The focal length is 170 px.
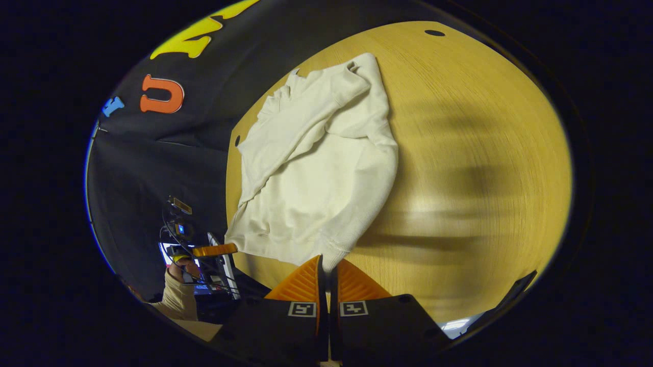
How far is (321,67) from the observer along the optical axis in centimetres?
31.9

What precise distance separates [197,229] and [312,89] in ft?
4.31

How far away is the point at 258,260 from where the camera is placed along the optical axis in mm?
415

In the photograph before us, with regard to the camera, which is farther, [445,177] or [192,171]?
[192,171]

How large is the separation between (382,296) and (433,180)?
15.1 centimetres

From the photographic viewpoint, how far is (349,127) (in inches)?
9.00

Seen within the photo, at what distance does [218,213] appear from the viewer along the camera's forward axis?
41.39 inches

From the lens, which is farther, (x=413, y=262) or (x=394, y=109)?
(x=394, y=109)

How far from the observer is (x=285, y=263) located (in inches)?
12.73

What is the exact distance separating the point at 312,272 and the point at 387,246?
4.78 inches

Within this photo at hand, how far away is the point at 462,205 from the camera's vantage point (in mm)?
134

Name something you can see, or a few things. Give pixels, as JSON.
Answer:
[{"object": "lit screen", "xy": [164, 248]}]

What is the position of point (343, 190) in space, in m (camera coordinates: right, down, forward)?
(0.023, 0.005, 0.234)

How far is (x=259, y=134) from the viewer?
42.8 centimetres

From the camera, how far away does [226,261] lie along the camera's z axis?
67.5cm

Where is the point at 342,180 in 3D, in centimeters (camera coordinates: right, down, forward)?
(2.1, -1.3, 23.8)

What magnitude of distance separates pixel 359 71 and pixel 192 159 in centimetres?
105.9

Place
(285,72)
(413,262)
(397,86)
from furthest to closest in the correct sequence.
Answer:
(285,72), (397,86), (413,262)
